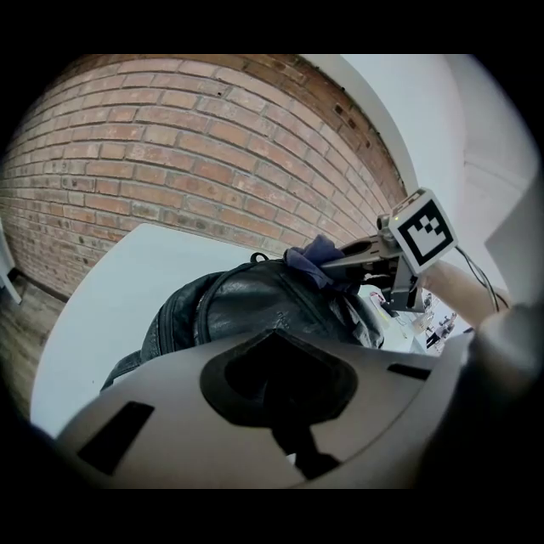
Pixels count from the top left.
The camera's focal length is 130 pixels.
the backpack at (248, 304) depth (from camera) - 14cm
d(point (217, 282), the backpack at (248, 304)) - 5cm
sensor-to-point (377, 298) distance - 65cm
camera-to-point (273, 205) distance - 42cm
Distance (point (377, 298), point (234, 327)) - 87cm
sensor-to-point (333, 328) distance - 14cm
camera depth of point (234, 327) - 12cm
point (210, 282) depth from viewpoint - 16cm
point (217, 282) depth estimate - 15cm
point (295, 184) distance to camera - 39cm
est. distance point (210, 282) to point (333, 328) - 17cm
